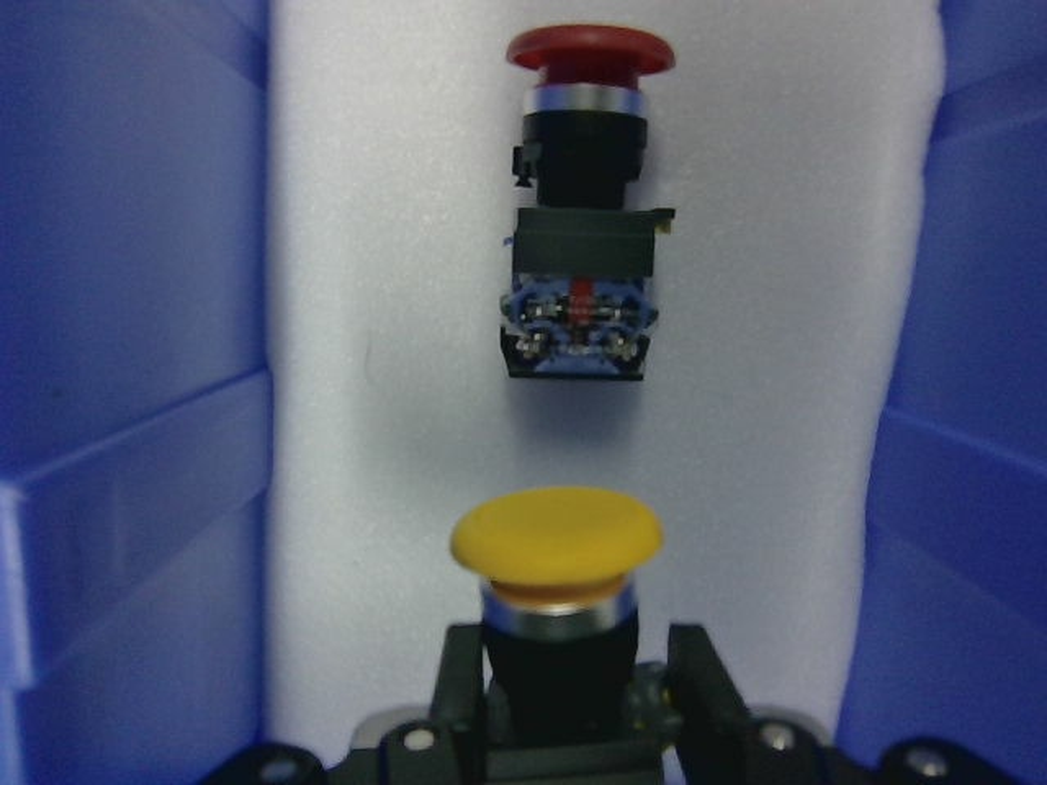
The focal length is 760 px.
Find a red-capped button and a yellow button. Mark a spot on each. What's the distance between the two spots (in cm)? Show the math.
Red-capped button: pixel (568, 53), depth ~ 16.2 cm
Yellow button: pixel (543, 535), depth ~ 14.6 cm
Gap in the image plane ~ 10.0 cm
Depth gap = 16.2 - 14.6 = 1.6 cm
Total distance = sqrt(gap in the image plane**2 + depth gap**2) = sqrt(10.0**2 + 1.6**2) = 10.1 cm
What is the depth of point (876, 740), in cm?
22.3
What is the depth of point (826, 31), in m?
0.19
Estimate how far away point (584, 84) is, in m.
0.16
